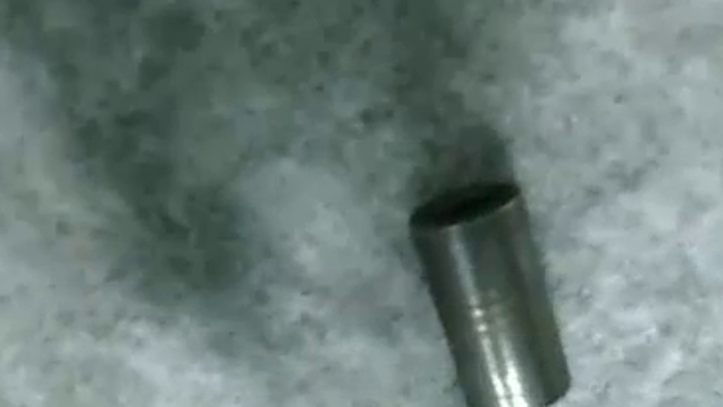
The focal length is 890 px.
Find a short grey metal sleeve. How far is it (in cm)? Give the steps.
Location: (490, 303)
Edges: (440, 320), (545, 285)
Size in pixels = sqrt((545 - 440)^2 + (320 - 285)^2) = 111 px
Physical size: about 1.7 cm
Distance = focal length * physical size / size in pixels = 890 * 1.7 / 111 = 13.6 cm
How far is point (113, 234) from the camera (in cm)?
13.3
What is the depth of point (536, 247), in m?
0.14
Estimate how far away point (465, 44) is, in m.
0.14
